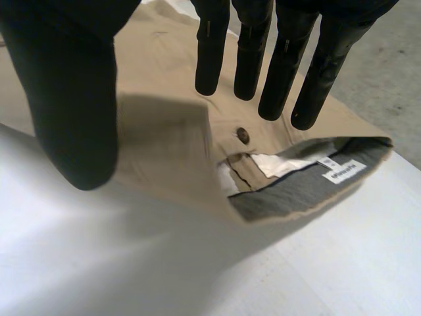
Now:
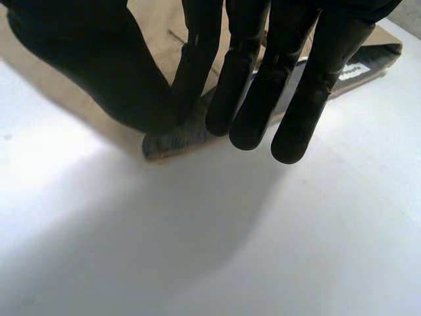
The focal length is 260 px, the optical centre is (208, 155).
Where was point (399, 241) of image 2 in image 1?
out of view
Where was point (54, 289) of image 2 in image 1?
out of view
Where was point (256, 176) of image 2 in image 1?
out of view
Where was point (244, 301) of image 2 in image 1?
out of view
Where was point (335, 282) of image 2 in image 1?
out of view
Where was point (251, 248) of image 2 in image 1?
out of view
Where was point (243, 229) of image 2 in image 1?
out of view
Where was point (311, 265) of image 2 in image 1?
out of view
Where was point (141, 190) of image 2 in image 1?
out of view
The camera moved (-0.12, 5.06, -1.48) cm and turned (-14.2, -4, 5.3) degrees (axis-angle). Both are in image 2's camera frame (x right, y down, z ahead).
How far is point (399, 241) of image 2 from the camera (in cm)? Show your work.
Match in image 1: out of view, so can't triangulate
Estimated depth ≈ 17.0 cm
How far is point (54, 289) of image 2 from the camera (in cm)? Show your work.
Match in image 1: out of view, so can't triangulate
Estimated depth ≈ 9.9 cm
